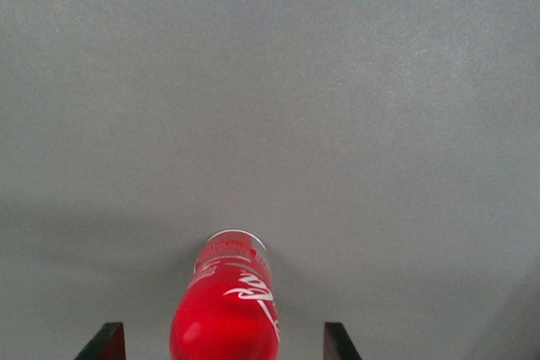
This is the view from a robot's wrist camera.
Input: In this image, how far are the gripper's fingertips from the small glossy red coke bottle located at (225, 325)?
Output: approx. 0.6 cm
